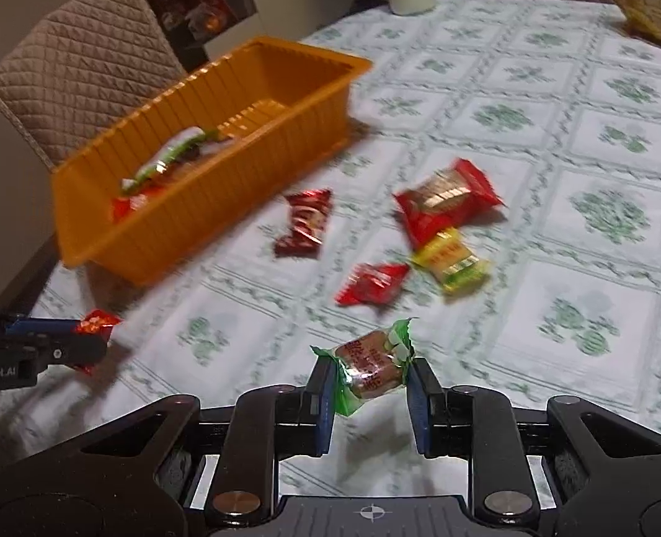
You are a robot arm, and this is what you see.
> farther from camera: the surface at column 12, row 132 than the surface at column 583, row 310?
yes
> Report the depth value at the surface at column 300, row 360. No need to be exact. Use a full sentence.
The surface at column 300, row 360 lies at roughly 0.25 meters from the camera.
> Distance of the surface at column 583, row 310 relative to the surface at column 255, row 7? No need to be exact. Use a full sentence.
The real-world distance between the surface at column 255, row 7 and the surface at column 583, row 310 is approximately 2.39 meters.
